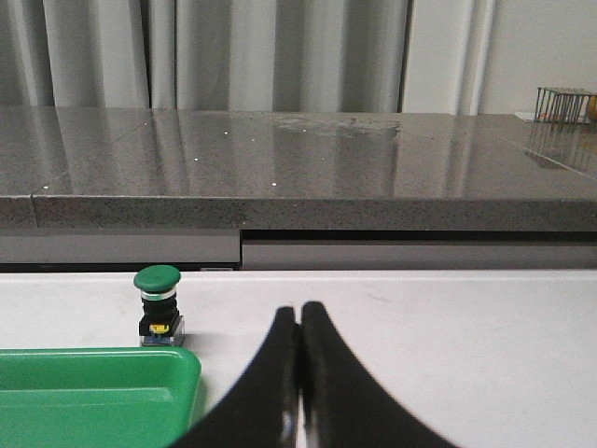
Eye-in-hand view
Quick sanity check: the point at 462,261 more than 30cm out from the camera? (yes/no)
Yes
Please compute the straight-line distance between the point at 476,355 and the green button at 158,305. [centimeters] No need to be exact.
29cm
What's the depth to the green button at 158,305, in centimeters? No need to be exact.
39cm
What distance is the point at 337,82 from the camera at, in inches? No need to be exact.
43in
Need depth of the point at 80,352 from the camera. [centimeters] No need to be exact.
38cm
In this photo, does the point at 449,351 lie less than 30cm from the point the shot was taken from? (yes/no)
No
